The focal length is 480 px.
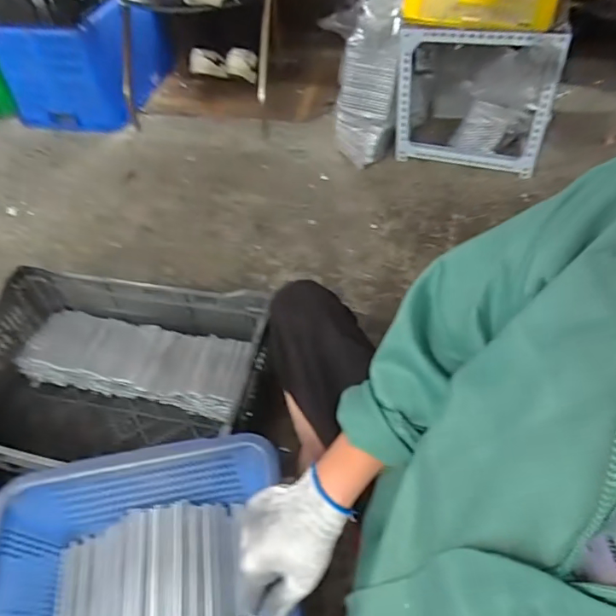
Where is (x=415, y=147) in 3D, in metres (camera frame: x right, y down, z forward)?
(0.377, -0.566, 1.687)

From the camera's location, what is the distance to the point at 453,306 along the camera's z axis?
1.274 ft

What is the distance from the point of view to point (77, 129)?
202.2 cm

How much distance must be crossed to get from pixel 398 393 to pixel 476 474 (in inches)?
5.20

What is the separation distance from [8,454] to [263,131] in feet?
5.066

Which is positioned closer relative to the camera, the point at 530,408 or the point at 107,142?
the point at 530,408

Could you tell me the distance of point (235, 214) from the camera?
158.9cm

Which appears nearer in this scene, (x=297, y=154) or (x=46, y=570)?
(x=46, y=570)

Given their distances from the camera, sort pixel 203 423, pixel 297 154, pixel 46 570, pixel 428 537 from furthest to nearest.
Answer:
pixel 297 154 → pixel 203 423 → pixel 46 570 → pixel 428 537

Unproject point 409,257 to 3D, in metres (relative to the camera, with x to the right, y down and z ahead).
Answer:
(0.298, -0.148, 1.400)

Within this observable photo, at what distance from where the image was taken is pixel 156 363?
102.3cm

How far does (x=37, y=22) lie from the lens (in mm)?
1674

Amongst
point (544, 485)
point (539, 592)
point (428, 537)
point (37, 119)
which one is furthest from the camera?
point (37, 119)

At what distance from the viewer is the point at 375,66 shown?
4.924 ft

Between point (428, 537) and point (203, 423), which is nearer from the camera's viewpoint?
point (428, 537)

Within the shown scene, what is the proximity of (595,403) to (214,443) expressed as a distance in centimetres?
48.1

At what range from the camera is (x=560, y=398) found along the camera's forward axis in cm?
25.6

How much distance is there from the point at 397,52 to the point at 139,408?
1262mm

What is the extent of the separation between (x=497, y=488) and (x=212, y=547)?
477 millimetres

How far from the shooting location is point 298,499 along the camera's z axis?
0.428 metres

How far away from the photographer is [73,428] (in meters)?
1.023

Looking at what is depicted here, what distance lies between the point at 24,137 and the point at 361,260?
4.773ft

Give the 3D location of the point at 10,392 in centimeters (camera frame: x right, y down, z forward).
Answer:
(-77.4, 21.9, 124.7)
